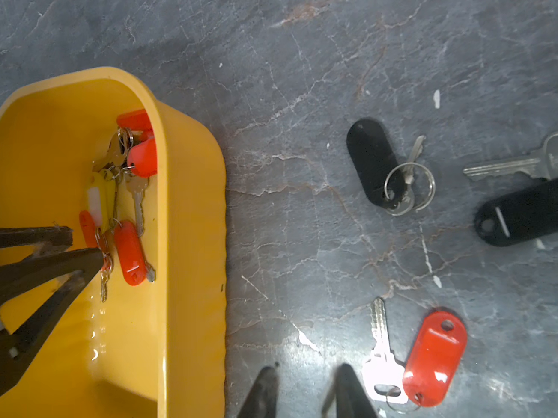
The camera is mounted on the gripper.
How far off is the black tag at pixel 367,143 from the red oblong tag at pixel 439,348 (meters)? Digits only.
0.109

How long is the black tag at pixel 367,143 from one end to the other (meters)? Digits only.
0.051

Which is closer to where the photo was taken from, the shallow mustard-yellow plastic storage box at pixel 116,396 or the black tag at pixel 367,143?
black tag

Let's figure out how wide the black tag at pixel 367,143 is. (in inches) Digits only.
0.9

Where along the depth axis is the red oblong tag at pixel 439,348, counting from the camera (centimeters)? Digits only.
15.0

